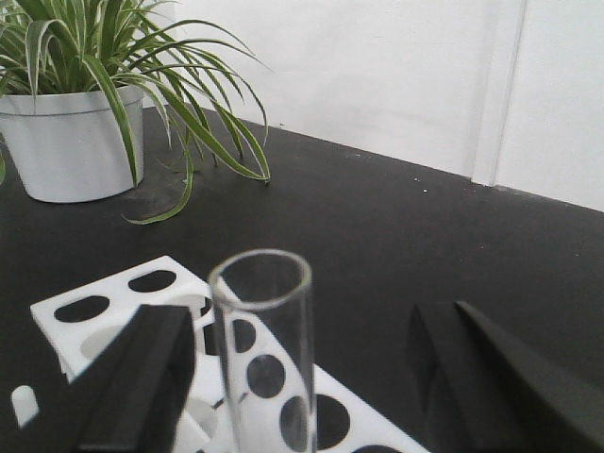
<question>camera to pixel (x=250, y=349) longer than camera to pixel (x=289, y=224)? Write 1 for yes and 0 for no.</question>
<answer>0</answer>
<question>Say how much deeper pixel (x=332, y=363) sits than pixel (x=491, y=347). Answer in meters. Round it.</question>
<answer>0.23</answer>
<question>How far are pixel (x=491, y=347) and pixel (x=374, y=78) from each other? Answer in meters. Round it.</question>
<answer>0.68</answer>
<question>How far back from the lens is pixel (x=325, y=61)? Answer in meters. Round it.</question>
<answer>0.78</answer>
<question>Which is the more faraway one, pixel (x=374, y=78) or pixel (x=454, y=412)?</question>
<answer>pixel (x=374, y=78)</answer>
